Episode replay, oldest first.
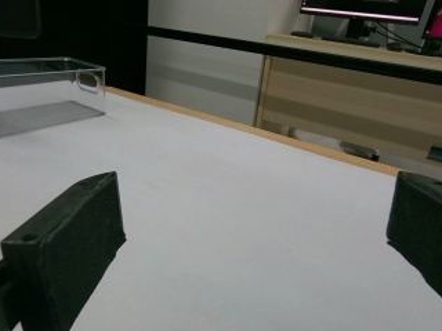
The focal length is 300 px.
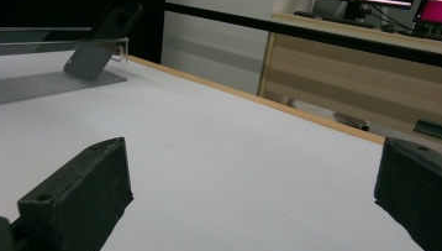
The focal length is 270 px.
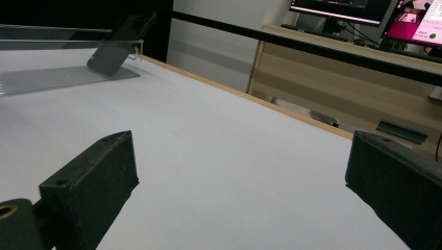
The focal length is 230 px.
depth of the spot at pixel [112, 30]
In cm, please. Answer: 48.2cm.
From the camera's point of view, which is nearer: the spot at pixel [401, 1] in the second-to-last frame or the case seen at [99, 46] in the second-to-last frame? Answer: The case seen at [99, 46] in the second-to-last frame.
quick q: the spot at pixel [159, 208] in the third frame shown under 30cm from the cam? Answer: Yes.
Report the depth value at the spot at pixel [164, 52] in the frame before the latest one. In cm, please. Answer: 187.0cm.
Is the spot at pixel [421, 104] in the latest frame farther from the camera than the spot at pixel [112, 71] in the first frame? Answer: No.
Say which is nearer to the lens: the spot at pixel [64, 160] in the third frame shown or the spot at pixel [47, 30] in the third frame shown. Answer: The spot at pixel [64, 160] in the third frame shown.
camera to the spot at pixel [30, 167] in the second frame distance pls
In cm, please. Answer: 24.0cm.
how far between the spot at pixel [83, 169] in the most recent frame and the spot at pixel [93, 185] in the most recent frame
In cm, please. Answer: 0.6cm.
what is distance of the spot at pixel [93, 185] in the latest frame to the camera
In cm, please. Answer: 6.5cm.
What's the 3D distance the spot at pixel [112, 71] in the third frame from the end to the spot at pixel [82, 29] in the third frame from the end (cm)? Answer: 23.3cm.
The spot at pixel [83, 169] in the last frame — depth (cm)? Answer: 6.4cm.
